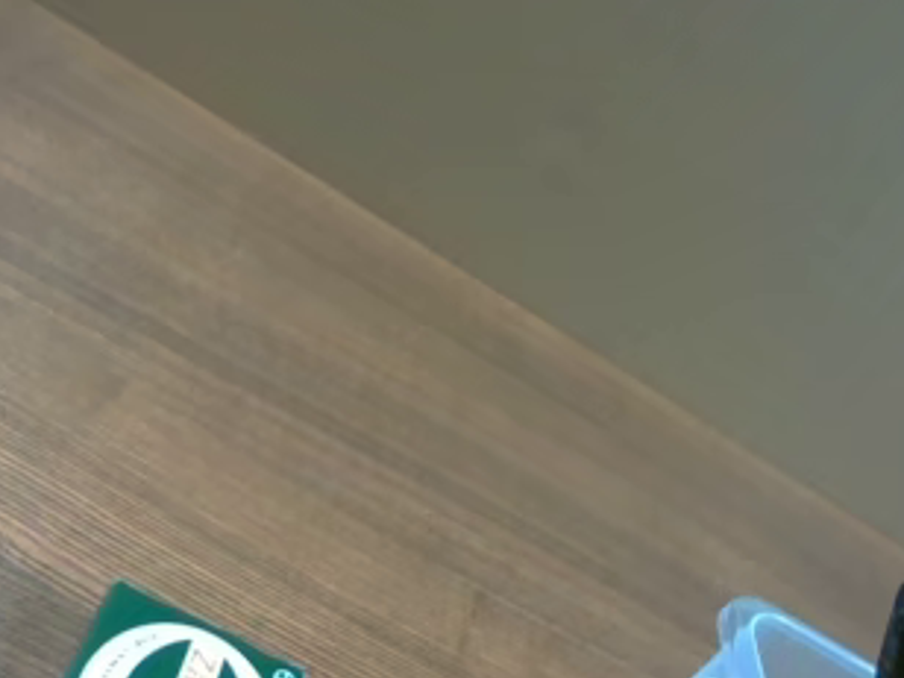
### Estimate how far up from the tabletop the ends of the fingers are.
17.3 cm

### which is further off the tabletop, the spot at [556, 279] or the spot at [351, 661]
the spot at [556, 279]

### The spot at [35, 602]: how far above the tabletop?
0.0 cm

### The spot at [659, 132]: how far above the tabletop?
14.5 cm

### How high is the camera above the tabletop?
23.8 cm

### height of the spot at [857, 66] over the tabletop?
23.9 cm

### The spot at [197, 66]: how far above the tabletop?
2.1 cm

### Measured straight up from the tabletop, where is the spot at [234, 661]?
2.6 cm

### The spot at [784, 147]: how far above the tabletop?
17.9 cm

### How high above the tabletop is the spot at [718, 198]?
13.2 cm

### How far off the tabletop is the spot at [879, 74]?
24.3 cm

